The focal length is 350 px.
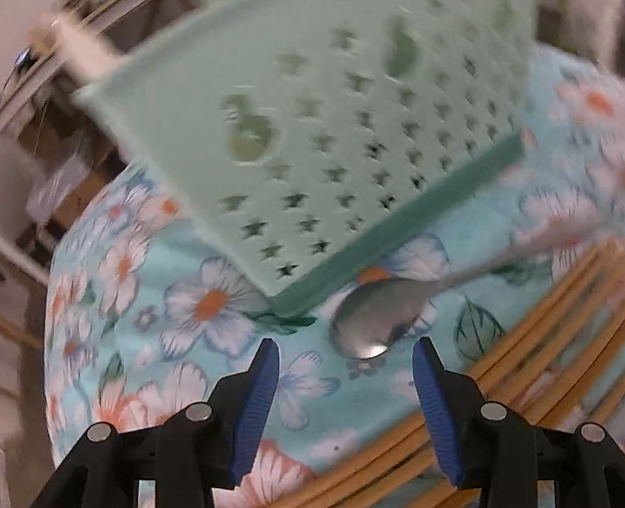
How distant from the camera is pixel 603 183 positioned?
145 mm

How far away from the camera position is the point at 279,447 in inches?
4.88

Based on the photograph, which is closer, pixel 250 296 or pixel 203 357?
pixel 203 357

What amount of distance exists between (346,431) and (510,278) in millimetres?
99

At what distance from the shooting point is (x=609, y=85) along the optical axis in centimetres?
17.4

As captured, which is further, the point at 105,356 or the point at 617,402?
the point at 105,356

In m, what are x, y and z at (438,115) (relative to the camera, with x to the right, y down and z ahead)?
(0.052, -0.059, 0.132)

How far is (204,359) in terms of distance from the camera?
0.16 m

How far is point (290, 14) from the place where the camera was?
3.04 inches

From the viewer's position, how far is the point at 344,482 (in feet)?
0.37

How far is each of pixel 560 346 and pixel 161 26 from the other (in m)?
1.97

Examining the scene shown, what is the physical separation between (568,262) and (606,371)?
56 mm

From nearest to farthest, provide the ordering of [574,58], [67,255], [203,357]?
1. [203,357]
2. [574,58]
3. [67,255]

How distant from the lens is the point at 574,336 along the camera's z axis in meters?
0.11

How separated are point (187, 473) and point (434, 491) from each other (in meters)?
0.09

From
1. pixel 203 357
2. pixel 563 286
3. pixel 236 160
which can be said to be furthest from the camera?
pixel 203 357

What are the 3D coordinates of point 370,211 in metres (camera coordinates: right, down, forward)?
(0.026, -0.019, 0.153)

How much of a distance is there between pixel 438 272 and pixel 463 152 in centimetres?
6.3

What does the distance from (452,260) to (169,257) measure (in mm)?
166

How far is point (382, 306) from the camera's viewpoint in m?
0.16

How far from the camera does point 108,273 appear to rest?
0.23 metres

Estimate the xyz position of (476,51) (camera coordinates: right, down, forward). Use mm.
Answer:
(65, -85, 114)

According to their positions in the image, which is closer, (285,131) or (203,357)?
(285,131)
